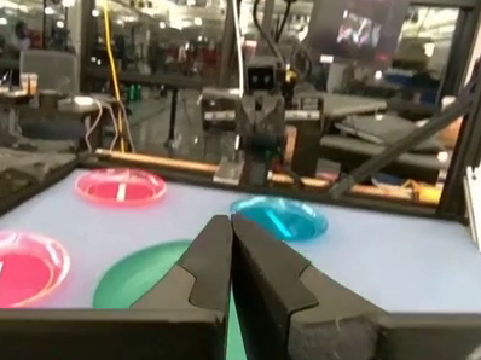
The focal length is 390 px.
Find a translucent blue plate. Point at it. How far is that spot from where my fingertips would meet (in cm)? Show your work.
Where the fingertips would meet: at (227, 230), depth: about 11.0 cm
Translucent blue plate: at (288, 218), depth: about 63.7 cm
Forward = object depth - fingertip depth = 63.7 - 11.0 = 52.7 cm
Right of the fingertips: about 14.8 cm
Down from the fingertips: about 7.2 cm
Straight-line distance = sqrt(forward^2 + right^2 + down^2) = sqrt(52.7^2 + 14.8^2 + 7.2^2) = 55.2 cm
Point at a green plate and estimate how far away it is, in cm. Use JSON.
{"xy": [132, 277], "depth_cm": 42.3}
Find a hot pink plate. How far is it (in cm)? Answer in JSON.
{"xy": [0, 268], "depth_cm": 42.2}
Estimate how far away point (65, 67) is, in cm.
290.3
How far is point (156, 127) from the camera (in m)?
3.68
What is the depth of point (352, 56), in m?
1.23
